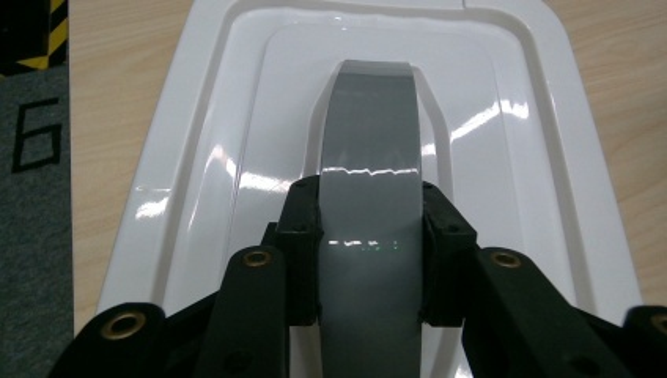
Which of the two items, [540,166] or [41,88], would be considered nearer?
[540,166]

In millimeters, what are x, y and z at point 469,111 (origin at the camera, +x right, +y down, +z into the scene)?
(55, -31, 137)

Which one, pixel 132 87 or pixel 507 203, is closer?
pixel 507 203

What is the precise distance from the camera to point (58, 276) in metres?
0.74

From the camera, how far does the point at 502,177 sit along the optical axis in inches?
4.84

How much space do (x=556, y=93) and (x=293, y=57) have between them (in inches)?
4.37

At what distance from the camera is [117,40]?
0.633ft

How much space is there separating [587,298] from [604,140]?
0.290 ft

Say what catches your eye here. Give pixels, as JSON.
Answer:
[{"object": "grey handle", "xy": [367, 196]}]

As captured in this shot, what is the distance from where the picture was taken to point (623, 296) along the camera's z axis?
0.13 meters

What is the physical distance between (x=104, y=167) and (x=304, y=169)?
10.7cm

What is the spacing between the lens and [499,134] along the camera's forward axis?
0.13m

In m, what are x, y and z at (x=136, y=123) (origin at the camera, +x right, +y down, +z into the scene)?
(-0.100, -0.033, 0.172)

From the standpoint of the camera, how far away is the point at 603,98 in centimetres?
18.4

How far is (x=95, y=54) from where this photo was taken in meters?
0.19

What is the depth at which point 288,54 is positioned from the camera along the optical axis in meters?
0.15

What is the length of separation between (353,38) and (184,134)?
11.7cm

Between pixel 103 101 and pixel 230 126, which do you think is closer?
pixel 230 126
